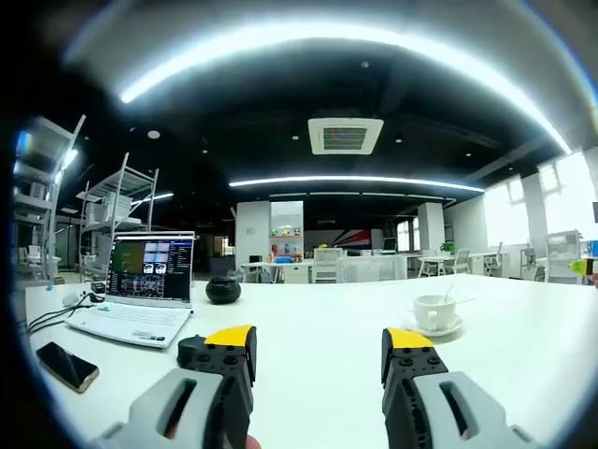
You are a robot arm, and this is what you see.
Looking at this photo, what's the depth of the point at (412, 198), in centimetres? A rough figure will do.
~537 cm
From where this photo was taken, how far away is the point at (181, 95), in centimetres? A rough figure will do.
~138 cm
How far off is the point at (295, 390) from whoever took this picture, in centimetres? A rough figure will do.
~20 cm
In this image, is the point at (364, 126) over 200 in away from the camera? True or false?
false
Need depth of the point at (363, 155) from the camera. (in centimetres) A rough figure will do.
~312 cm
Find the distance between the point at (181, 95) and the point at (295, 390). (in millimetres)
~2631 mm
